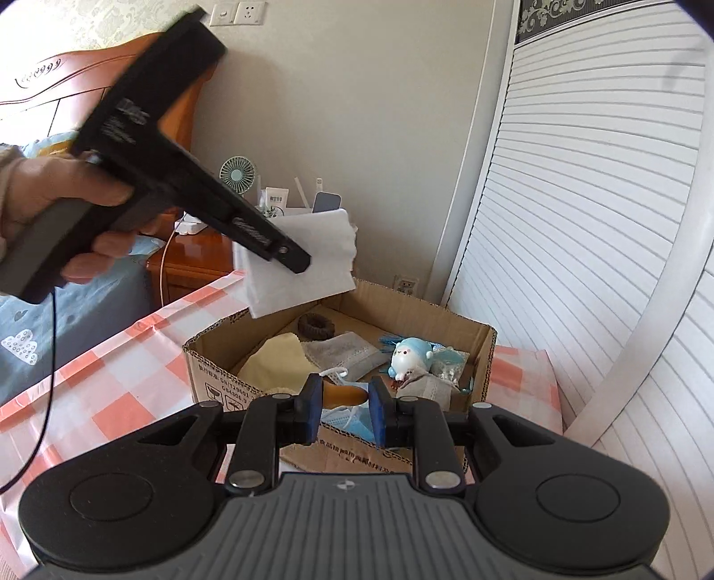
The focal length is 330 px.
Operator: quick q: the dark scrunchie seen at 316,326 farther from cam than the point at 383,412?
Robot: yes
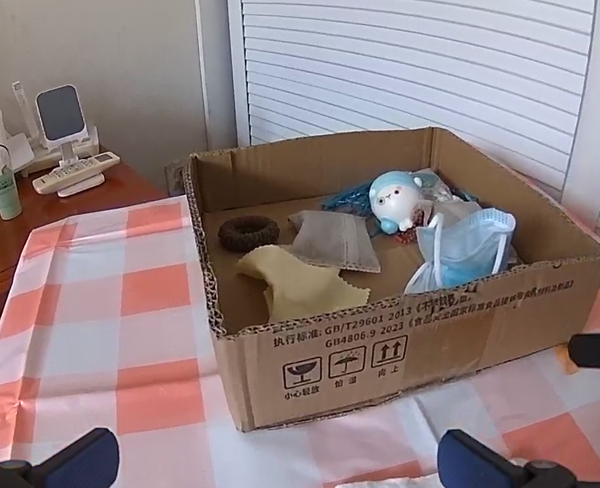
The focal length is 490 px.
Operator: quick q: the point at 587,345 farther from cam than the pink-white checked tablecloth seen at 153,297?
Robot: no
